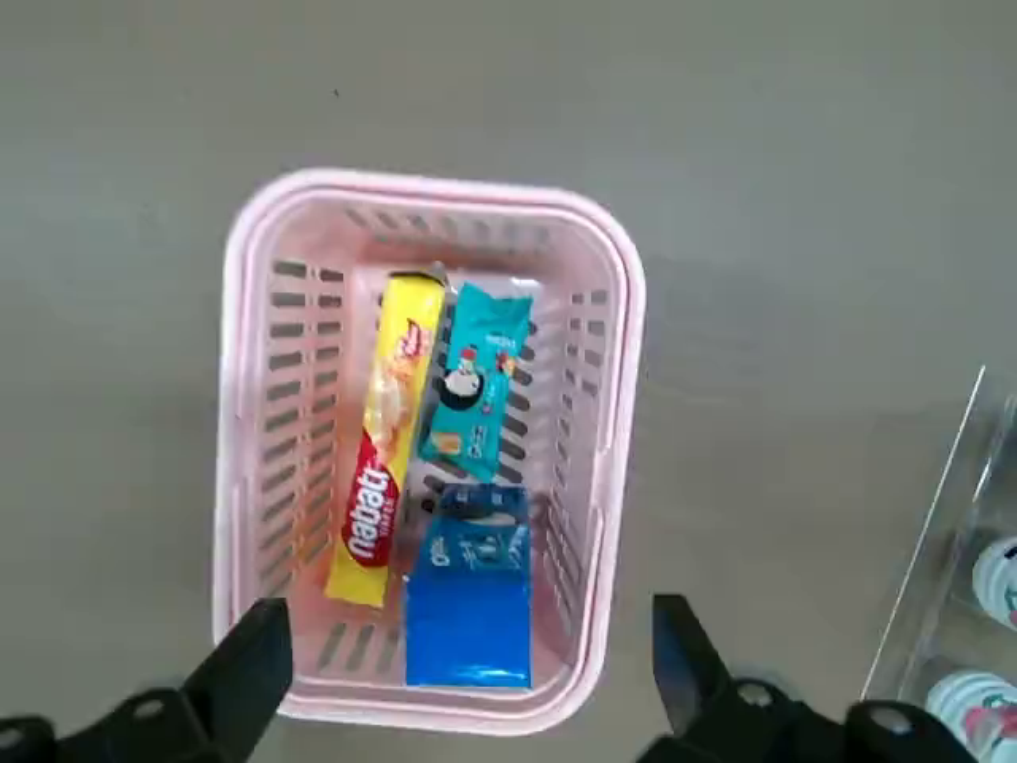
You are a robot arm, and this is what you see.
How wide is the basket from the gripper's point of view in mm?

198

